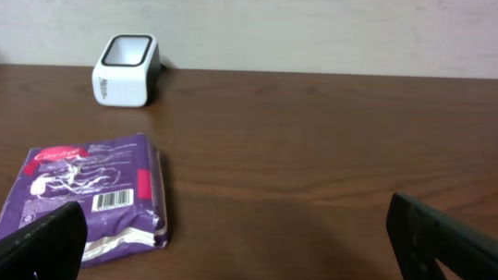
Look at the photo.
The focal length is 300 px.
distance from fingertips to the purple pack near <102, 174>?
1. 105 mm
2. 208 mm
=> 2. 208 mm
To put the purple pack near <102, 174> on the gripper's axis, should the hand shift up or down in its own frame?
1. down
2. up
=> 1. down
